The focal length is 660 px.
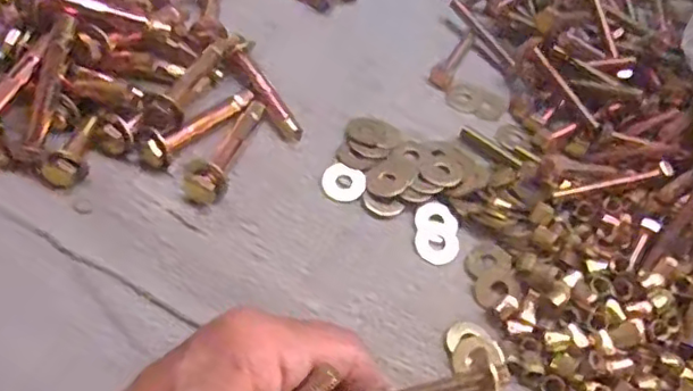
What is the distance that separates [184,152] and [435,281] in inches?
5.15

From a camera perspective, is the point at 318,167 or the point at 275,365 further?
the point at 318,167

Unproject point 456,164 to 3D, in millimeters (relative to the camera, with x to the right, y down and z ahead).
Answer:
(56, -16, 337)

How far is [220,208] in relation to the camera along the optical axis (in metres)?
0.300

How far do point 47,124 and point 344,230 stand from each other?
0.464ft

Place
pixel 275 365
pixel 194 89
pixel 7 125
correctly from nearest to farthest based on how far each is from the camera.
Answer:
pixel 275 365 → pixel 7 125 → pixel 194 89

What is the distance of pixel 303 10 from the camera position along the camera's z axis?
15.46 inches

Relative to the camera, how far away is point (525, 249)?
1.011 feet

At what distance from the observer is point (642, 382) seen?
0.275 m

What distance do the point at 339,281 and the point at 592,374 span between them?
0.369 ft

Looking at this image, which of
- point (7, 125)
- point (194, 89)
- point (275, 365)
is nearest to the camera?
point (275, 365)

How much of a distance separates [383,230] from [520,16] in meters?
0.175

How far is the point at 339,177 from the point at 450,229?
60 mm

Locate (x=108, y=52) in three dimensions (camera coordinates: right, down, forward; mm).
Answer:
(-110, -66, 306)

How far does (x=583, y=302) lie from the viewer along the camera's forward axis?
292mm

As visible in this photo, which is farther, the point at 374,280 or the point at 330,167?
the point at 330,167

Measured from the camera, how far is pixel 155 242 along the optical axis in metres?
0.279

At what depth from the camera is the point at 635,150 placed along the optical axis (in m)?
0.344

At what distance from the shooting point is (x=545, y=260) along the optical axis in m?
0.303

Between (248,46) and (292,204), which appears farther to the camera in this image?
(248,46)

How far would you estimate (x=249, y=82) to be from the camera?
0.343 metres

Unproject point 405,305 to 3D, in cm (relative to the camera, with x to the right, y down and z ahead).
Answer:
(2.6, 4.9, 29.3)

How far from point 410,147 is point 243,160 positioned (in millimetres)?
86
